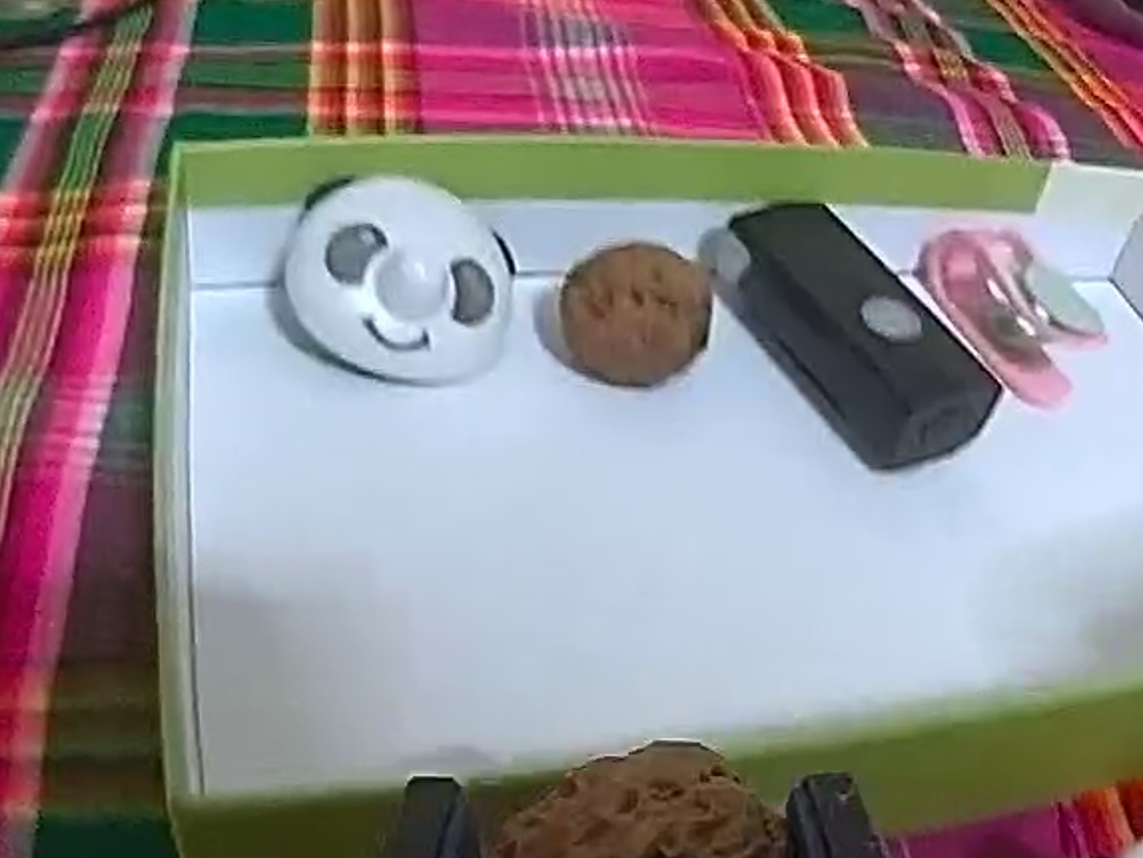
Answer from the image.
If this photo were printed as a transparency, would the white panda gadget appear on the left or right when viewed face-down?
right
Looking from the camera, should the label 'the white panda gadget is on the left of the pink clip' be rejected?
no
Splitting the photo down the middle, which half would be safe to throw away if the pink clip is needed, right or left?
left
